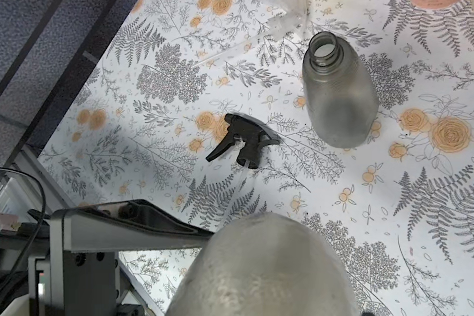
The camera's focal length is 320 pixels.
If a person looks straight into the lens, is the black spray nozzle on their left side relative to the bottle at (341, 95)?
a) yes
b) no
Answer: b) no
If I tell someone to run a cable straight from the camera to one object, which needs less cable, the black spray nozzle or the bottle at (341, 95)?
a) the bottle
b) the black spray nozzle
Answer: a) the bottle
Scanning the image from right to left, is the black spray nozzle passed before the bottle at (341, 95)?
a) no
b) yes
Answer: a) no
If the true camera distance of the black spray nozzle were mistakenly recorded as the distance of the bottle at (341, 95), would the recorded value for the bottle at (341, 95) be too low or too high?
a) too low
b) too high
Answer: b) too high
